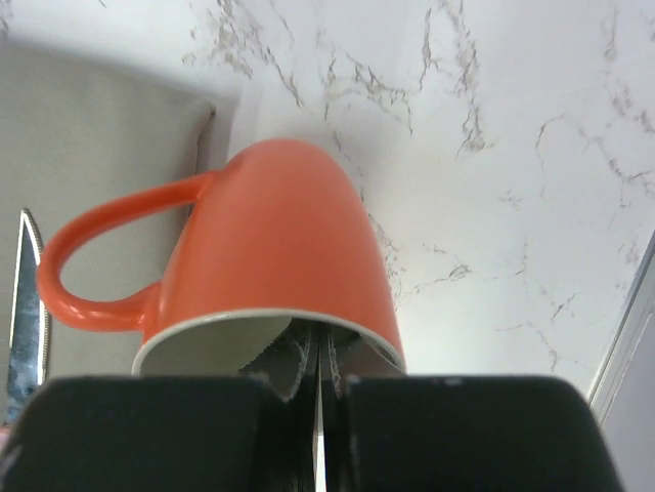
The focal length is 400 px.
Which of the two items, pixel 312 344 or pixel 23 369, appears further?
pixel 23 369

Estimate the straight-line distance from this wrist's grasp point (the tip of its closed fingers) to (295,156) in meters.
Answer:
0.058

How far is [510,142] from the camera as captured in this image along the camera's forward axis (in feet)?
0.710

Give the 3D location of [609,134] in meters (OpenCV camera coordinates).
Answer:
(0.159, -0.063, 0.221)

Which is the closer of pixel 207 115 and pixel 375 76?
pixel 207 115

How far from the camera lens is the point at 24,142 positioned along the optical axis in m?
0.184

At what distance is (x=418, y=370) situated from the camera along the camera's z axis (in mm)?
244

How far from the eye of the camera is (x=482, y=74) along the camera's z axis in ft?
0.677

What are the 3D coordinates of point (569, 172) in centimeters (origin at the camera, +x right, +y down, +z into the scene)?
(13.8, -4.2, 22.4)

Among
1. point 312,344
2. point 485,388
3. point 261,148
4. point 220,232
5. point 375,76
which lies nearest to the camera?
point 485,388

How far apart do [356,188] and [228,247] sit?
0.116m

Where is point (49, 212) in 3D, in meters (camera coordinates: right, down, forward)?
(-0.134, -0.017, 0.193)

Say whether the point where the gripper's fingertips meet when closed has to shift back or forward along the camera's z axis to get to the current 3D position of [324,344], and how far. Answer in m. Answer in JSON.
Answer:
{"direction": "back", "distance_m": 0.054}

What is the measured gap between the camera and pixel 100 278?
0.639ft

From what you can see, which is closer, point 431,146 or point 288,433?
point 288,433

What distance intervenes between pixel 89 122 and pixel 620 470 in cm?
41.2

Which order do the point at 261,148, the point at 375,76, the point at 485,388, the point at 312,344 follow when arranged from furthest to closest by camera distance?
the point at 375,76 → the point at 261,148 → the point at 312,344 → the point at 485,388

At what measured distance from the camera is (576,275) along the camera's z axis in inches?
9.46

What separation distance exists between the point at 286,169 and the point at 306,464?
10.1cm

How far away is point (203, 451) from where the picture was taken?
30 mm

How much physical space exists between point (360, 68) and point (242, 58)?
5.8 cm

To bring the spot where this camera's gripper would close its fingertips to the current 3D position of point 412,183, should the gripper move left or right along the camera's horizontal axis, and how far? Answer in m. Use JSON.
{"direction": "right", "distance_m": 0.049}

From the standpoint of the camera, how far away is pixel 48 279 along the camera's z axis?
119 mm

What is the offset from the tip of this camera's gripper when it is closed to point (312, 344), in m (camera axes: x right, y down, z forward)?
(-0.001, 0.003, -0.053)

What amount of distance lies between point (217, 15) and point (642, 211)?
25.9 centimetres

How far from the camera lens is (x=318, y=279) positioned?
0.104 meters

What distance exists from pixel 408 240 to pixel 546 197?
0.083m
